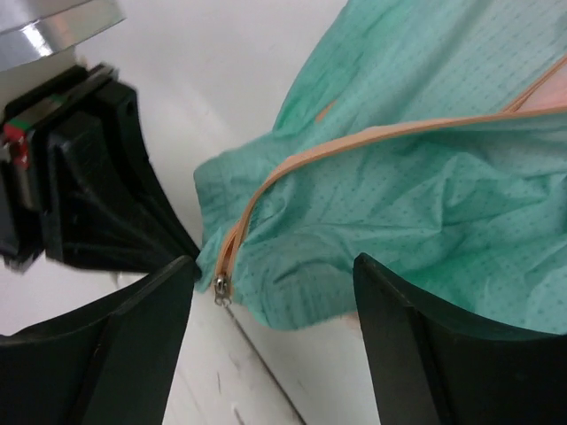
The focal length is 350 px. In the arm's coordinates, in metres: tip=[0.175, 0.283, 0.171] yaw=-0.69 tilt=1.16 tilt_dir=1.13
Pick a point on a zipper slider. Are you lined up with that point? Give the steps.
Zipper slider: at (221, 282)
Where the gripper would land, going straight down: (373, 273)
Error right in the image ≈ -0.065 m
Error up in the image ≈ -0.007 m
Image right, in the arm's axes = (cos(yaw), sin(yaw)) = (cos(-0.69), sin(-0.69)) = (0.771, -0.637)
Image up, in the arm's axes = (-sin(yaw), cos(yaw)) = (0.637, 0.771)
Move = error right × image right + error up × image up = -0.065 × (0.771, -0.637) + (-0.007) × (0.637, 0.771) = (-0.055, 0.036) m
Goal = tip + move = (0.175, 0.283) + (-0.055, 0.036) = (0.120, 0.319) m
Distance to move = √((-0.055)² + 0.036²) = 0.066 m
Lined up (within 0.02 m)? 0.066 ≥ 0.02, so no
